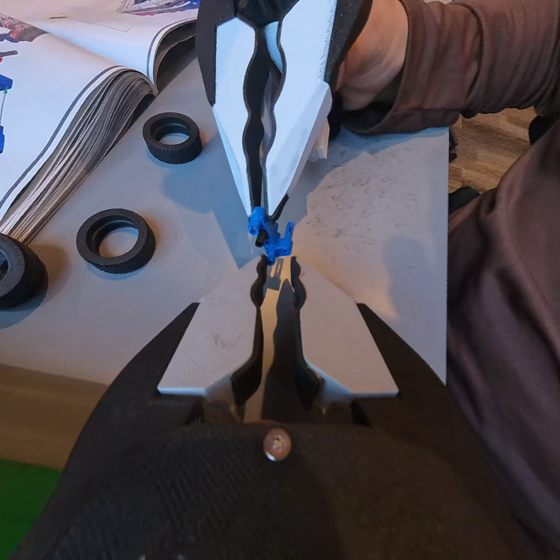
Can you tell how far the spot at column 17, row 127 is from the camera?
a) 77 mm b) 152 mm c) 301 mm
b)
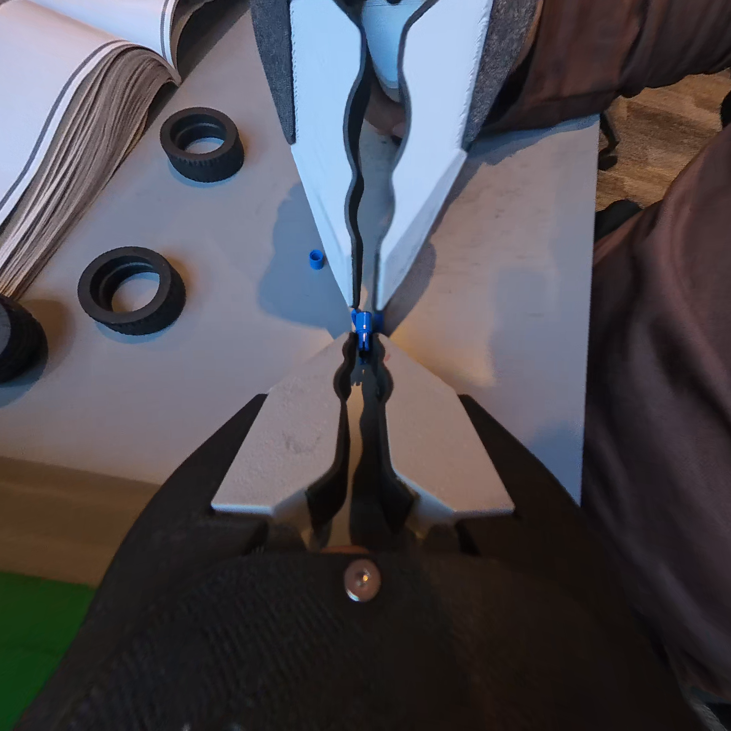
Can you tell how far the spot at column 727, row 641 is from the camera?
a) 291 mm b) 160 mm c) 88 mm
b)
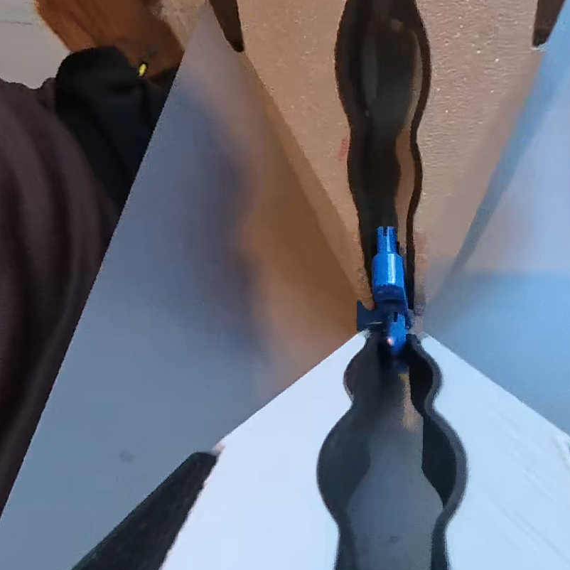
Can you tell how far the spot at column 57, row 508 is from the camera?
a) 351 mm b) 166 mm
b)
